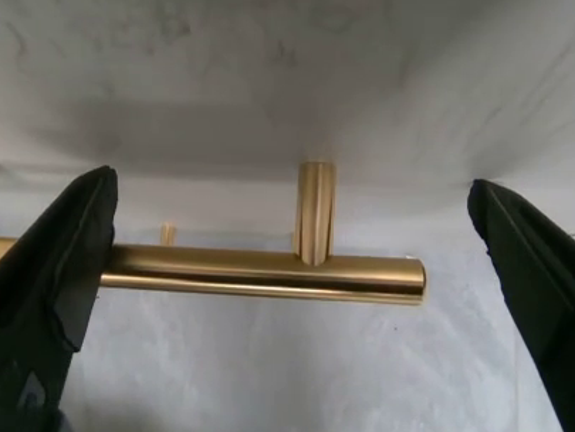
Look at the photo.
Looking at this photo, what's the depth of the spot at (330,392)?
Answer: About 52.1 centimetres.
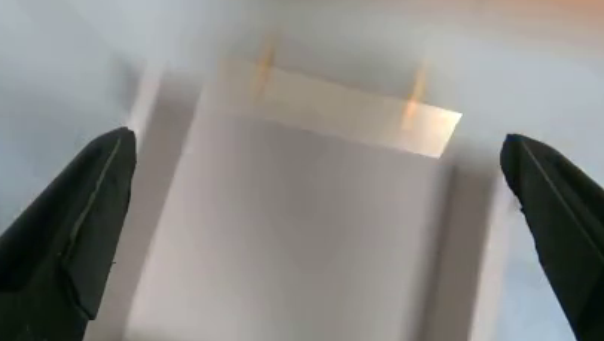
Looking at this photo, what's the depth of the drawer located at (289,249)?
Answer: About 55.4 centimetres.
